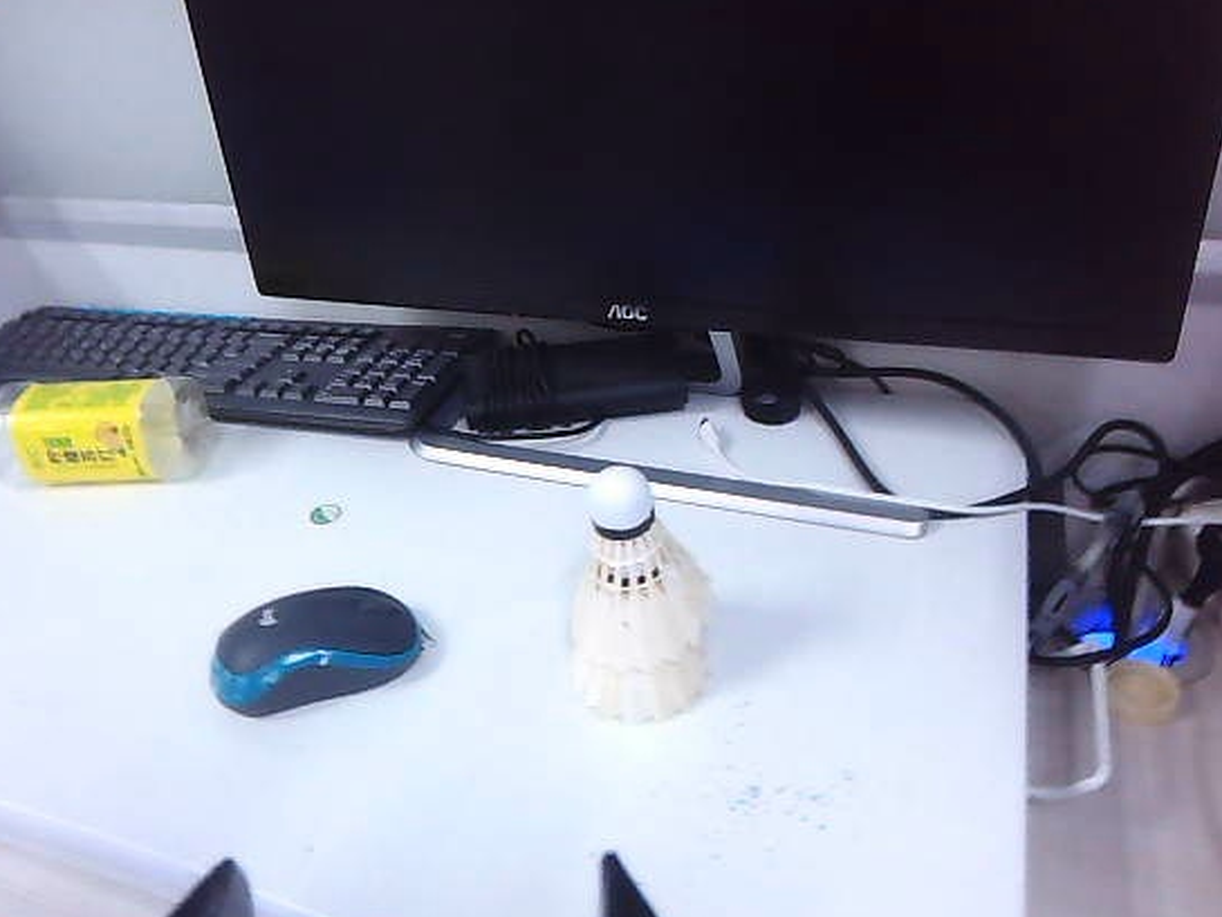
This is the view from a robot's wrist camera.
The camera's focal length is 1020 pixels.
Q1. Which half of the picture would contain the part of the keyboard at (339, 375), left or right, after a flip that keeps the left and right edges where they are?
(A) left (B) right
A1. (A) left

Q2. Left or right: which direction should I push the keyboard at (339, 375) to close its gap with the photo's centre line?
(A) right (B) left
A2. (A) right

